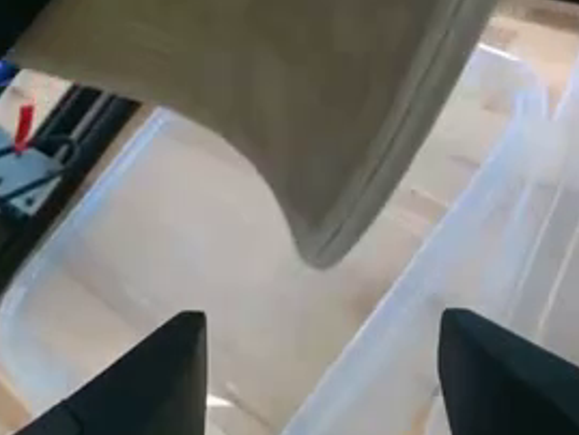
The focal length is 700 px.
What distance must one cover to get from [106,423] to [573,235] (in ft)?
1.294

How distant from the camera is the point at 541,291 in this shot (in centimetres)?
40.9

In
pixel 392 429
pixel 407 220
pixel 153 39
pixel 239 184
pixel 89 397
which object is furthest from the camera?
pixel 239 184

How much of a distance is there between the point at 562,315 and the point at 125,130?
409mm

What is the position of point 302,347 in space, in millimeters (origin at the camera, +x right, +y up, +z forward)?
(8, -85, 457)

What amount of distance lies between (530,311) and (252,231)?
206mm

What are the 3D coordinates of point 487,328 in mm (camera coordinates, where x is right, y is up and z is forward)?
(27, -15, 97)

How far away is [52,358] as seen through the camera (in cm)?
54.4

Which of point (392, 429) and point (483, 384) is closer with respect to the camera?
point (483, 384)

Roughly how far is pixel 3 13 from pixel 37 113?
0.525 metres

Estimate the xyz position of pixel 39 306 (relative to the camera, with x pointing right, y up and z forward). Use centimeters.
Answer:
(-20.8, -7.5, 57.6)

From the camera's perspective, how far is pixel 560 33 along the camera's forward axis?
48.8 centimetres

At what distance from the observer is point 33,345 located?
1.834ft

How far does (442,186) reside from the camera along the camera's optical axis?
470 millimetres

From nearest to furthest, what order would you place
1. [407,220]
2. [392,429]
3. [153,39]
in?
[153,39] < [392,429] < [407,220]

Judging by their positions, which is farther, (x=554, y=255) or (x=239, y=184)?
(x=239, y=184)

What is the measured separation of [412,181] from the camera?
48.3 centimetres

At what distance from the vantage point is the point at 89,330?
0.540 m

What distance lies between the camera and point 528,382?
8.0 centimetres

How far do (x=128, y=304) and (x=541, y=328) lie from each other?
0.301m

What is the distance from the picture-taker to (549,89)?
472 mm

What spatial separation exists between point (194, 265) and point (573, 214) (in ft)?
0.870
